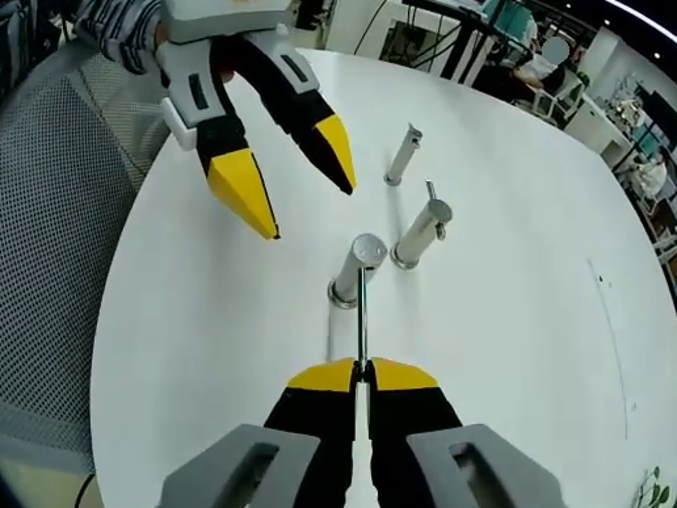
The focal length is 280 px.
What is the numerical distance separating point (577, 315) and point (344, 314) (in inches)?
11.29

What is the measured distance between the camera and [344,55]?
44.0cm

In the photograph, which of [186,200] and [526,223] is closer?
[186,200]

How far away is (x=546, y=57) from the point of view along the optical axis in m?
1.436

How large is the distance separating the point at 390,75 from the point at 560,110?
11.522 feet

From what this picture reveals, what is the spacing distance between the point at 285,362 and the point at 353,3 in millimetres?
1997

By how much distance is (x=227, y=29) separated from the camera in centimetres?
11.4

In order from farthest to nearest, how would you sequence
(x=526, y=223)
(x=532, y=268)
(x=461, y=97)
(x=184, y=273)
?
(x=461, y=97), (x=526, y=223), (x=532, y=268), (x=184, y=273)

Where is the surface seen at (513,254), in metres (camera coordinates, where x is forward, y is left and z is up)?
(0.259, -0.189, -0.003)

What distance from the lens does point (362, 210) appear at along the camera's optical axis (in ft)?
0.806

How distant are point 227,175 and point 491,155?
383mm

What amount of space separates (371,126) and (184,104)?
0.256 metres

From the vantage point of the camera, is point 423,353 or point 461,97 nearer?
point 423,353

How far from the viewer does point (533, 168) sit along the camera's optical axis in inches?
14.73

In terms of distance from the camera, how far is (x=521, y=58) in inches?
64.57

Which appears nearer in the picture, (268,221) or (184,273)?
(268,221)

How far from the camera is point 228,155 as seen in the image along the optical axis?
11.9cm

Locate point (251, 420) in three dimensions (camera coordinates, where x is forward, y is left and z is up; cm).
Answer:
(14.5, 5.5, -10.5)

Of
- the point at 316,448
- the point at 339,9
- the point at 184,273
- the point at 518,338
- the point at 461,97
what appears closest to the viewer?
the point at 316,448

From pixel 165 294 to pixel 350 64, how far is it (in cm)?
47.0

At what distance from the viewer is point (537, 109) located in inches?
66.89

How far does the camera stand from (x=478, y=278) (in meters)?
0.233

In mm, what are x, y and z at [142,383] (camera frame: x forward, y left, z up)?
(137, 132, -90)
